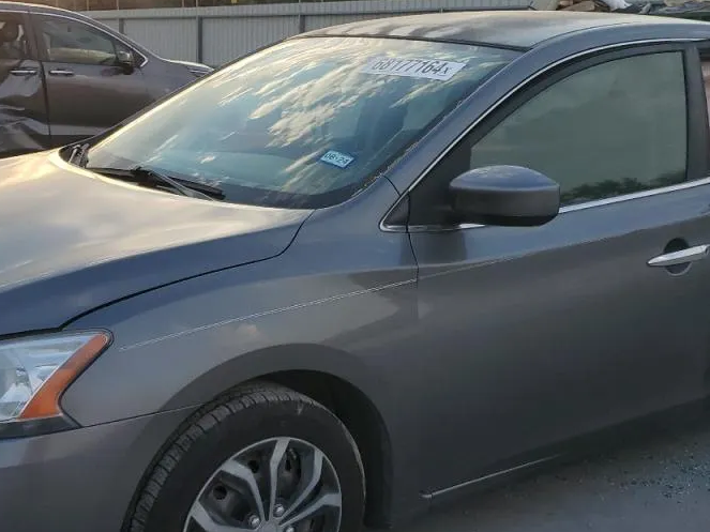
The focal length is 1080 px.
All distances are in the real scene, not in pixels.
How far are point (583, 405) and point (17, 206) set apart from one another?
1.81 meters

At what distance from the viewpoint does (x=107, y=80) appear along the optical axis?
414 inches

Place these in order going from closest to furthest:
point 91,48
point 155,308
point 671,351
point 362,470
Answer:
point 155,308 → point 362,470 → point 671,351 → point 91,48

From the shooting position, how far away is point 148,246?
8.74 ft

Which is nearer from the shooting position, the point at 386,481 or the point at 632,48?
the point at 386,481

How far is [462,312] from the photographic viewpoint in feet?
9.95

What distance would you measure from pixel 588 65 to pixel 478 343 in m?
1.01

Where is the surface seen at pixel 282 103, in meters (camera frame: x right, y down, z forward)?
(-0.24, -0.54, 3.59)

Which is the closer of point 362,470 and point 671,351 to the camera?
point 362,470

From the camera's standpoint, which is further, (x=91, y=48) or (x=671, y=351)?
(x=91, y=48)

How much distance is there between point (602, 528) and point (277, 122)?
1.71 meters

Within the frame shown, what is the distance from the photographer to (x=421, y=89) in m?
3.32

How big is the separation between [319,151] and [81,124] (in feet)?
25.1

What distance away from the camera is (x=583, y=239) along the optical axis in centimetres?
332

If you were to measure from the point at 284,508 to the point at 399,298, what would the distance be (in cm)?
63

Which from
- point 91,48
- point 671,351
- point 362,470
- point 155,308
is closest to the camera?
point 155,308

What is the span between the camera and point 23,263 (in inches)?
103

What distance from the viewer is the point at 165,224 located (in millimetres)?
2834

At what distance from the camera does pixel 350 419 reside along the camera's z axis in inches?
116

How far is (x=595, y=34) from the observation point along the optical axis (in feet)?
11.7

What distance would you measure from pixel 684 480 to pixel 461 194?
173 cm

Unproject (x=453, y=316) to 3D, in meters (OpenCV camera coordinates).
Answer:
(0.27, 0.14, 3.01)

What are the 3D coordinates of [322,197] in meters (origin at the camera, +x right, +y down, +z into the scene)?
(-0.09, -0.19, 2.97)
